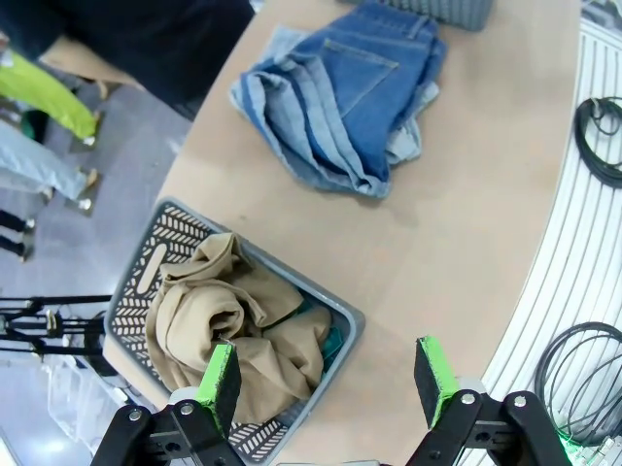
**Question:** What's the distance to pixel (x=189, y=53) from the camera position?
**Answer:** Pixel (x=189, y=53) sits about 64.2 cm away.

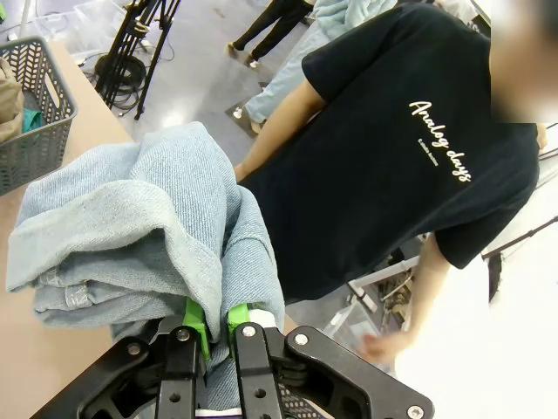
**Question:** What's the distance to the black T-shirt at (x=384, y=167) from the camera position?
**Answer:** The black T-shirt at (x=384, y=167) sits about 48.4 cm away.

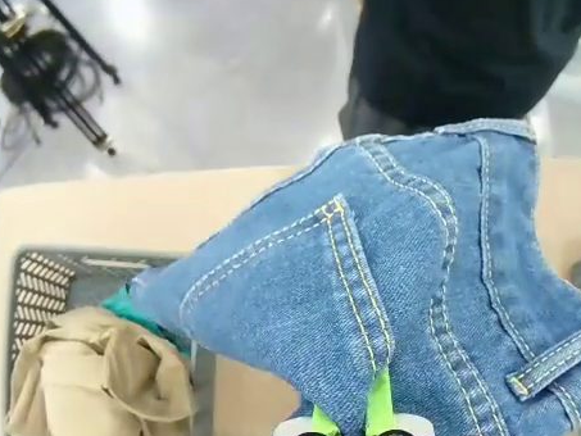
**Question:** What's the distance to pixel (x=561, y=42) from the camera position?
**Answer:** Pixel (x=561, y=42) sits about 50.6 cm away.

